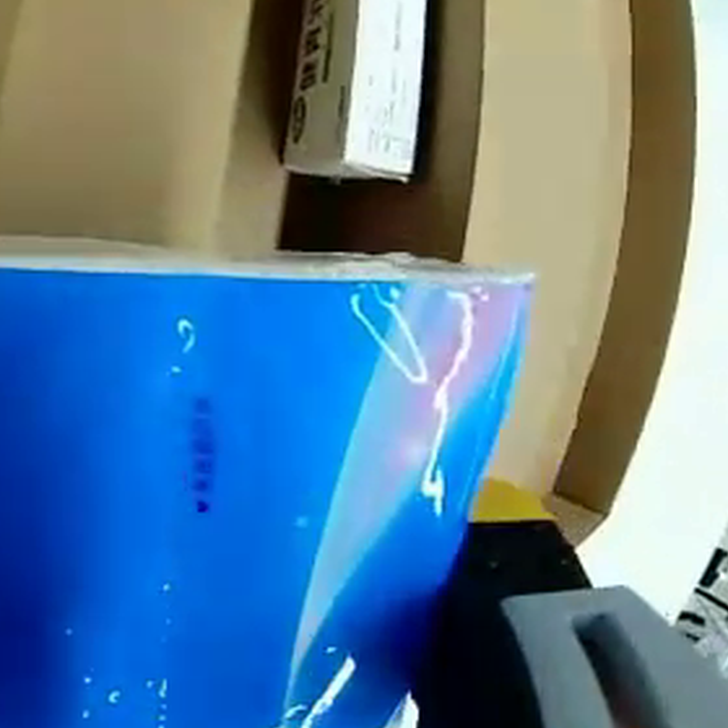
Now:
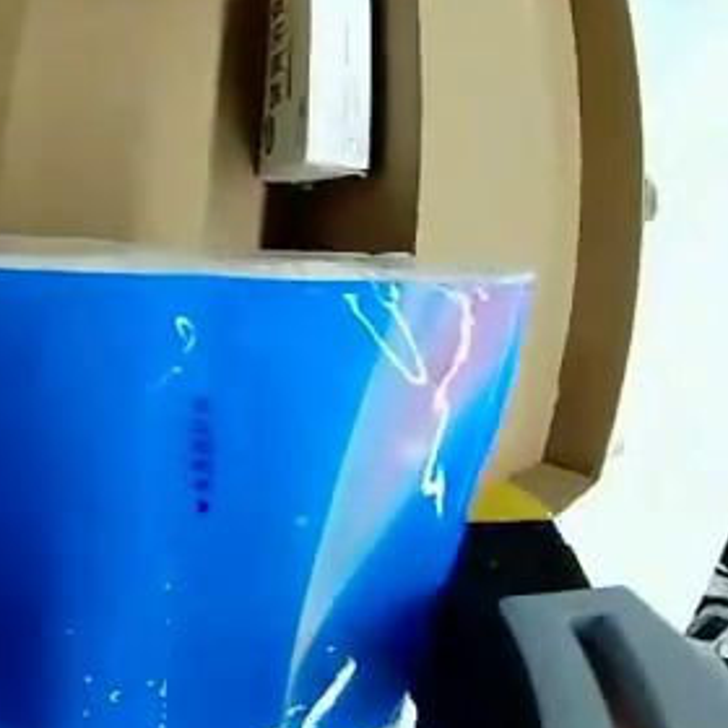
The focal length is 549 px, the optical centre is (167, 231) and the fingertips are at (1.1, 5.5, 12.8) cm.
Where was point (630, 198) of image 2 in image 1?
[678, 218]
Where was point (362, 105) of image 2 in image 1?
[411, 97]
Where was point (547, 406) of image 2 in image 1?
[570, 417]
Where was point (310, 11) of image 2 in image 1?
out of view
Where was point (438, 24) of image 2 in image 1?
[500, 14]
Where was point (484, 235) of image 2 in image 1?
[531, 251]
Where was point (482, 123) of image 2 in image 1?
[540, 130]
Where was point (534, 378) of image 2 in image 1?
[559, 390]
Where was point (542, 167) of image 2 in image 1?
[592, 179]
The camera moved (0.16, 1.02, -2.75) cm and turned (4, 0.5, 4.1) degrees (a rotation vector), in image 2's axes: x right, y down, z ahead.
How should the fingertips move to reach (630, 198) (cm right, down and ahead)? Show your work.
Same point in image 1: (678, 218)
Lens distortion: too large to triangulate
Depth by eye ≈ 20.6 cm
Right of the camera ≈ 23.7 cm
Down from the camera ≈ -1.7 cm
Offset = (right, down, depth) − fingertips = (23.7, -1.7, 20.6) − (1.1, 5.5, 12.8) = (22.6, -7.2, 7.8) cm
Between the fingers? no
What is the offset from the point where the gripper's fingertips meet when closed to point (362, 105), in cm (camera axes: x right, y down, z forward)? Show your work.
Same point in image 1: (411, 97)
Lens distortion: too large to triangulate
Depth by eye ≈ 19.6 cm
Right of the camera ≈ 7.4 cm
Down from the camera ≈ -4.8 cm
Offset = (right, down, depth) − fingertips = (7.4, -4.8, 19.6) − (1.1, 5.5, 12.8) = (6.3, -10.3, 6.8) cm
Between the fingers? no
